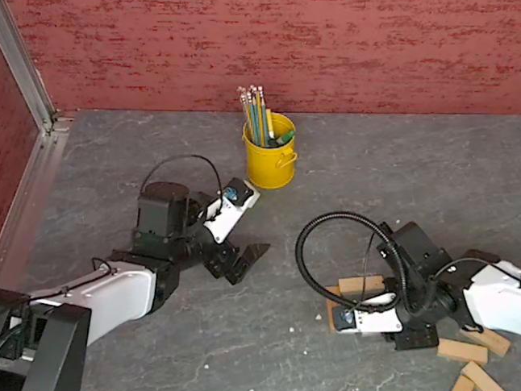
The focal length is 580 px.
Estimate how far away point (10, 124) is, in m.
1.139
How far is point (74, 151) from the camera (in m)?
1.174
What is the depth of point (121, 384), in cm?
87.8
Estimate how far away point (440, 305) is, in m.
0.668
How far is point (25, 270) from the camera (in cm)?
100.2
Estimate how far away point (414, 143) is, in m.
1.196
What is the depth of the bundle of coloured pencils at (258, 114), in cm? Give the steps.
Real size ≈ 11.2 cm
Endpoints: (252, 83), (264, 145)
Size in pixels = sqrt((264 - 252)^2 + (145 - 83)^2) = 63 px
Depth = focal length * real size / size in pixels = 580 * 11.2 / 63 = 103.1 cm
